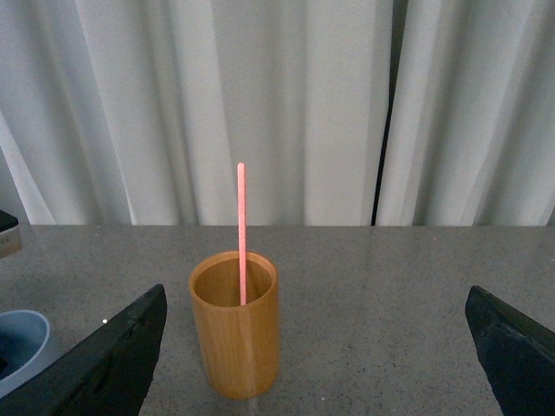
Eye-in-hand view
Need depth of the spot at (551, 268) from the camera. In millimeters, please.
537 mm
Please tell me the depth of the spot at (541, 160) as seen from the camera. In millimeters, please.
594 mm
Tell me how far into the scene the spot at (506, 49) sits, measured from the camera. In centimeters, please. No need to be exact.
49 cm
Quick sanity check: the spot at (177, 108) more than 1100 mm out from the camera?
no
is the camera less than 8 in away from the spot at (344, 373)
no
